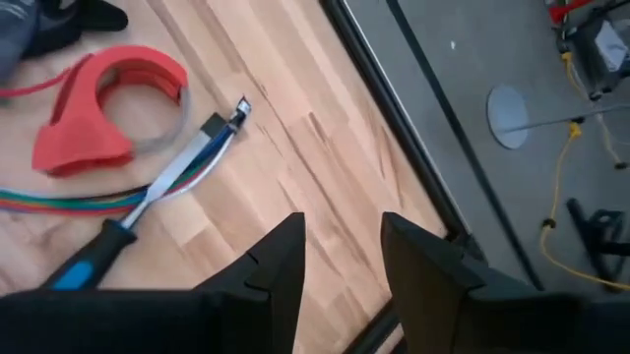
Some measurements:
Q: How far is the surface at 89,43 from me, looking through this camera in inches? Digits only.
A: 11.8
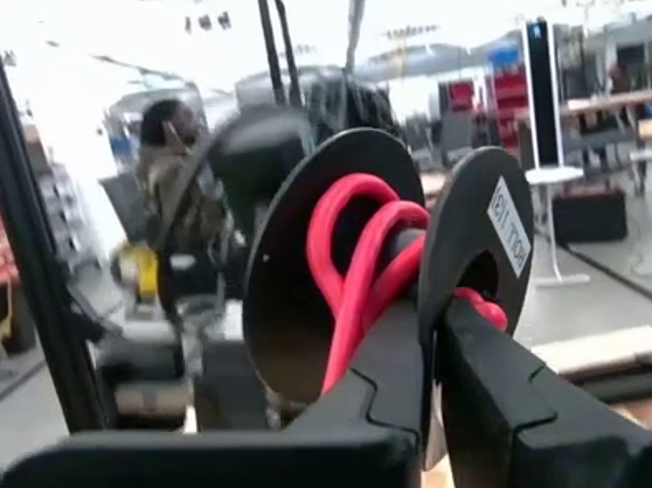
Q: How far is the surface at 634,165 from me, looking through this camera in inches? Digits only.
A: 190.2
